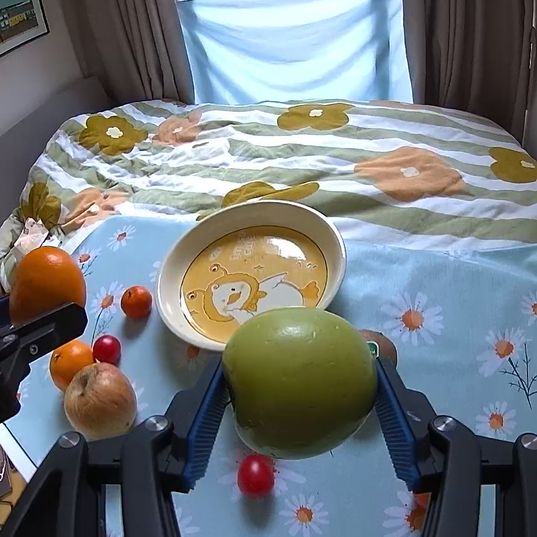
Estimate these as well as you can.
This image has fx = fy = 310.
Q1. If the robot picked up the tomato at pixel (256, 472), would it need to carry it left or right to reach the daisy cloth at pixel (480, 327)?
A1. right

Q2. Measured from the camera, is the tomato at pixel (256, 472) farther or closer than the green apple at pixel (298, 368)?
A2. farther

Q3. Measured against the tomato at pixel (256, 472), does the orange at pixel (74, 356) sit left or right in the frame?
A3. left

